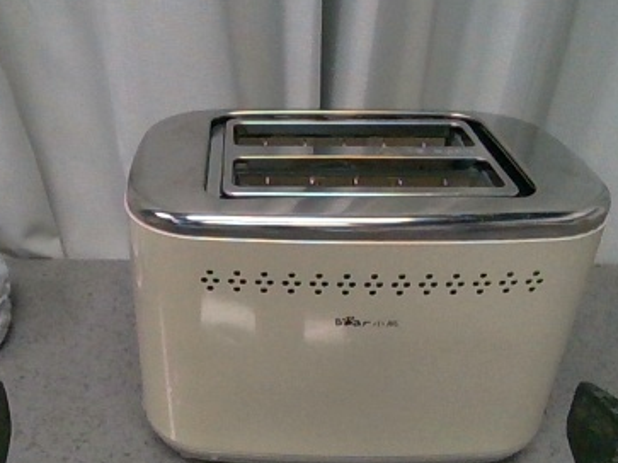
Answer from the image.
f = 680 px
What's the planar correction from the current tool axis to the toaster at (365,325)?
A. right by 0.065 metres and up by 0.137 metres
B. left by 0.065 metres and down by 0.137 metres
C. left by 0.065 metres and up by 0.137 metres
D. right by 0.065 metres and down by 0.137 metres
D.
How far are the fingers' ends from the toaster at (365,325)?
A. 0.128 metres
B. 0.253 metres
B.
